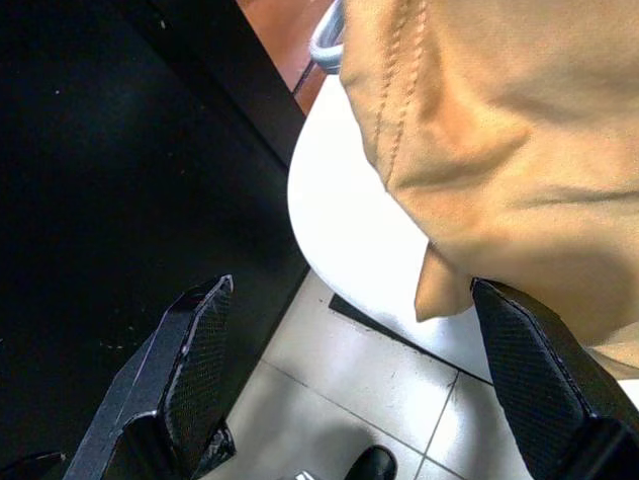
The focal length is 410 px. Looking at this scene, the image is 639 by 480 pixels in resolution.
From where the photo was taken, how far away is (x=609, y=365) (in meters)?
0.131

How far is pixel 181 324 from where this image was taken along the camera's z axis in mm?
84

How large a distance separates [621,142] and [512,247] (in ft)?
0.103

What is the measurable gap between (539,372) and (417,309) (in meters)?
0.058

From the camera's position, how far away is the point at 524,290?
0.327 ft

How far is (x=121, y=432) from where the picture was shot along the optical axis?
6.4cm

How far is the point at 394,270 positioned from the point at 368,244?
0.109 ft

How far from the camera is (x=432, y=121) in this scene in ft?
0.291

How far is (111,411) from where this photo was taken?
67mm

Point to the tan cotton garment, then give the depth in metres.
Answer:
(500, 150), 0.092 metres

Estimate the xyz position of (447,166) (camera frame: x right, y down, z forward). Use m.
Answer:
(0.029, -0.016, 0.092)

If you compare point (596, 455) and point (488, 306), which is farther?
point (488, 306)

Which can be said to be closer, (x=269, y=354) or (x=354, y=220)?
(x=354, y=220)

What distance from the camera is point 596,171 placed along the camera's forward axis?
0.296 feet

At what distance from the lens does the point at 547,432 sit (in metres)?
0.077

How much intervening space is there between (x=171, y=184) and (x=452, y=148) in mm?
422

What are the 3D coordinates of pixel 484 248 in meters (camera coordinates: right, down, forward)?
(0.041, 0.002, 0.101)

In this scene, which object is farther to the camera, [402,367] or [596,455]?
[402,367]
